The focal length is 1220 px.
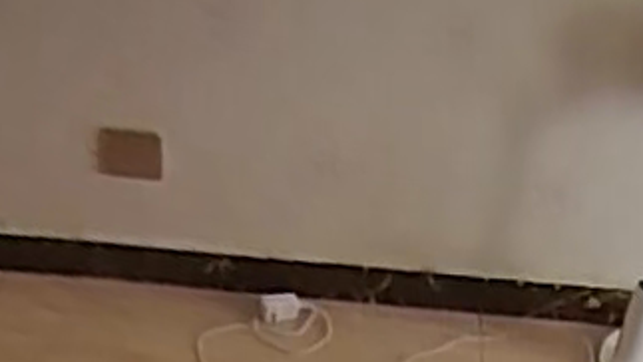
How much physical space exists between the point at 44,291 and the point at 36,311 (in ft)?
0.108

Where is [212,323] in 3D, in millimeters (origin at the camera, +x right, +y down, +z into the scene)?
(-171, 223, 1923)

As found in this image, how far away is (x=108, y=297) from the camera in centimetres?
193.1

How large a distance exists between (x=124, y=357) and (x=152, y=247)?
17.5 cm

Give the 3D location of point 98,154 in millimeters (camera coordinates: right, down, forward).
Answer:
(-336, -41, 1858)

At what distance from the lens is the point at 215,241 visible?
1899 millimetres

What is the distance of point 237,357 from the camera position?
190.0cm

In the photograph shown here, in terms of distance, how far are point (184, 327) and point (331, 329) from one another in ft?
0.754

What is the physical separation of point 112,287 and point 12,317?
157 mm

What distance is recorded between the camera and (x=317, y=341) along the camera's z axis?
190.7cm

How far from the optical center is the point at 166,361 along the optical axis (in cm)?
192.0

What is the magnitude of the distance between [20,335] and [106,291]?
144 millimetres

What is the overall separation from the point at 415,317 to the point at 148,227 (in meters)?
0.439

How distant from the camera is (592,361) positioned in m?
1.871

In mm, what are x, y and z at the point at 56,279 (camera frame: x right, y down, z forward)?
(-414, 154, 1934)

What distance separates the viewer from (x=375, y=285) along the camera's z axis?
6.385ft

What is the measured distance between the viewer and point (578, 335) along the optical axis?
1935 millimetres

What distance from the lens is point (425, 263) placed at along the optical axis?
6.349 feet
